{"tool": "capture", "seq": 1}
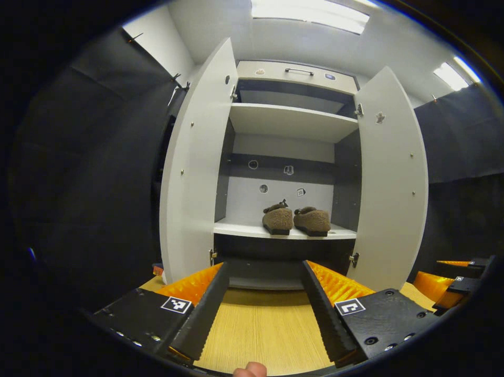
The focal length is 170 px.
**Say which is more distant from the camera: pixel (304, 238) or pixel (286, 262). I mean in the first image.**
pixel (286, 262)

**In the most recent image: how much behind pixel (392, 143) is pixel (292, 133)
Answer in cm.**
approximately 39.3 centimeters

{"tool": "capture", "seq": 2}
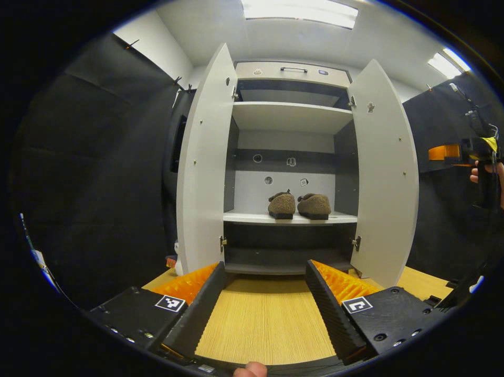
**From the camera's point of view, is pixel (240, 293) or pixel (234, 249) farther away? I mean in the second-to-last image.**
pixel (234, 249)

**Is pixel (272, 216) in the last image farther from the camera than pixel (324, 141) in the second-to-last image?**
no

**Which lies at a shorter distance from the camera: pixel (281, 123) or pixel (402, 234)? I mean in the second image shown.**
pixel (402, 234)

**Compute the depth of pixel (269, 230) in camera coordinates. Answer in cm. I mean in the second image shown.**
approximately 76.1 centimeters

